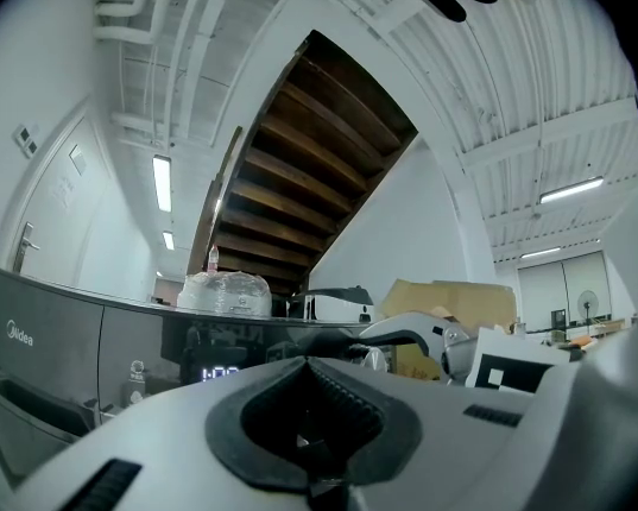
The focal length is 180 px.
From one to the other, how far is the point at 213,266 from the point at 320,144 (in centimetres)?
127.4

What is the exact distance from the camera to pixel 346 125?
1.31 meters

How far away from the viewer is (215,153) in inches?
59.79

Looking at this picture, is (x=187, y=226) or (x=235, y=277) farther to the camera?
(x=187, y=226)

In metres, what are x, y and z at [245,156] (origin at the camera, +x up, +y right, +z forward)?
(0.728, -0.516, 1.152)

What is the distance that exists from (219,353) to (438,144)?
2.06m

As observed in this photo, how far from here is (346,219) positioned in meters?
1.90

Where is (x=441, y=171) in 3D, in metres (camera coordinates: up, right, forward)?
(0.728, 1.053, 1.340)

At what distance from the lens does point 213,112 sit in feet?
4.05

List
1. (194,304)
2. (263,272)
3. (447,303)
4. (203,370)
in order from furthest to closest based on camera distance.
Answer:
(263,272)
(194,304)
(447,303)
(203,370)

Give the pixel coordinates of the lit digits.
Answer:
(219, 374)

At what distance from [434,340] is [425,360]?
631 mm

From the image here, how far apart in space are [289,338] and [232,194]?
149.1 cm

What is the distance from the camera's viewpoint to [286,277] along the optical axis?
218.1 cm

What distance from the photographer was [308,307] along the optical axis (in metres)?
1.32

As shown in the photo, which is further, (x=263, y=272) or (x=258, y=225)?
(x=263, y=272)

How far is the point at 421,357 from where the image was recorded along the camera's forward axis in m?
0.59

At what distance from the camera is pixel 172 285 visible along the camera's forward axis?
3.79 meters
